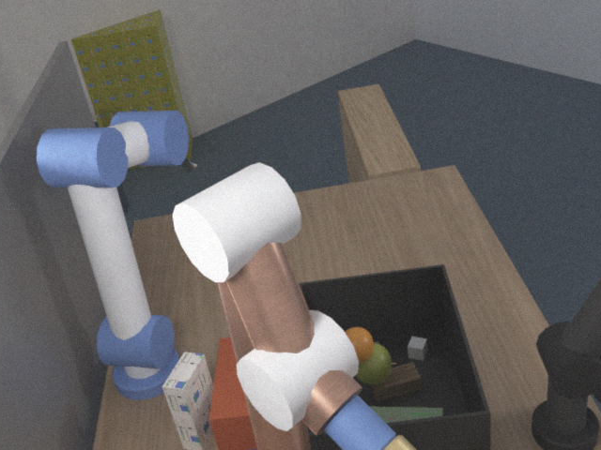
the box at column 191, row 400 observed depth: 4.3 ft.
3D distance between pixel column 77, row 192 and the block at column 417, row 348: 2.4 ft.
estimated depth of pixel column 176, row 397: 4.3 ft.
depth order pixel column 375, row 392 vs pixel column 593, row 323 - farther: Pixel column 375, row 392.
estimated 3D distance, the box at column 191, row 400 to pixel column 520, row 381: 2.1 ft.
